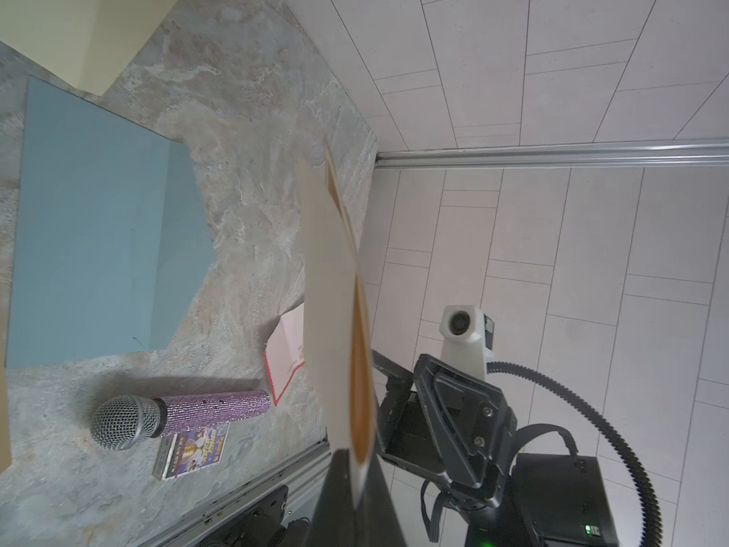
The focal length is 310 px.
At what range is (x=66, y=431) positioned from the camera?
0.277 metres

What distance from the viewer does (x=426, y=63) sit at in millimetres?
508

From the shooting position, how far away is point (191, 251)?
1.210ft

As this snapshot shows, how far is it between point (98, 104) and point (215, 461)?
0.422 m

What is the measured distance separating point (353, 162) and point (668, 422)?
742 mm

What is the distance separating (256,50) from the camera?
419 millimetres

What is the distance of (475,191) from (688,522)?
67.1 cm

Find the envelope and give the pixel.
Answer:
(328, 292)

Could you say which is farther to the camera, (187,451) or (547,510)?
(187,451)

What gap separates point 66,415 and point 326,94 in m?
0.559

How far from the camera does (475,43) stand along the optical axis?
1.501ft

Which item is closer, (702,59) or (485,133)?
(702,59)

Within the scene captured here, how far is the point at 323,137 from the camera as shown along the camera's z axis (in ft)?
1.870

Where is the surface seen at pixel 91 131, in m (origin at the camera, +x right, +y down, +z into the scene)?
(-0.243, -0.119, 0.272)

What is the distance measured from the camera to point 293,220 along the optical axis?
20.78 inches

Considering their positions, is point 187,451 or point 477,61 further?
point 477,61

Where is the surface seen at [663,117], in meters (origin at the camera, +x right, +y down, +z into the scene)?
(0.479, -0.232, 0.511)

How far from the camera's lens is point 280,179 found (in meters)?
0.489
